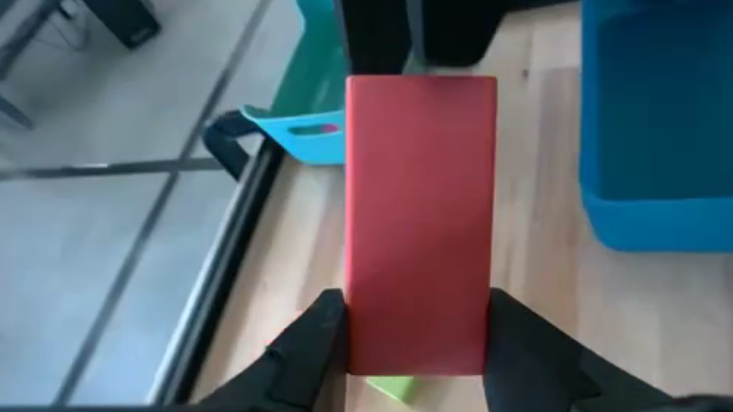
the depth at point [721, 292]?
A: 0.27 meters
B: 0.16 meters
A
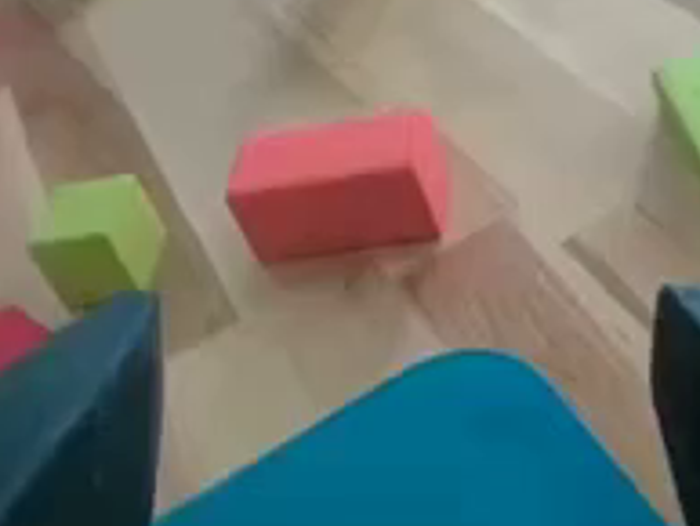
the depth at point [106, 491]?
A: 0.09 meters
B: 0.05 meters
A
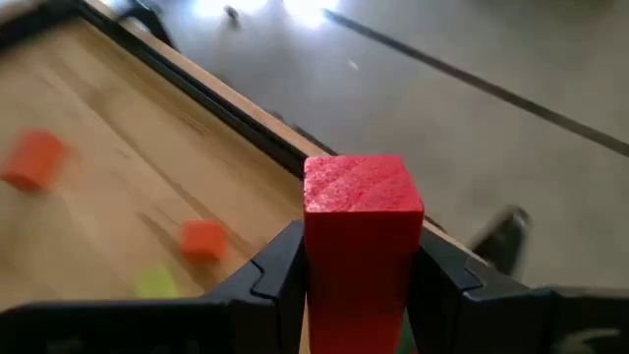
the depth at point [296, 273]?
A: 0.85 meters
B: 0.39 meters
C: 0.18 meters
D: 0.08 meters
D
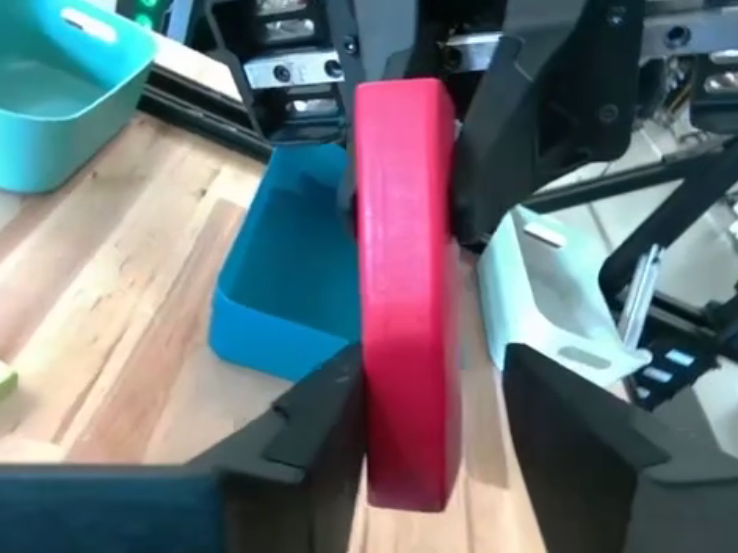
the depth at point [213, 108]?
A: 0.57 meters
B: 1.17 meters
A
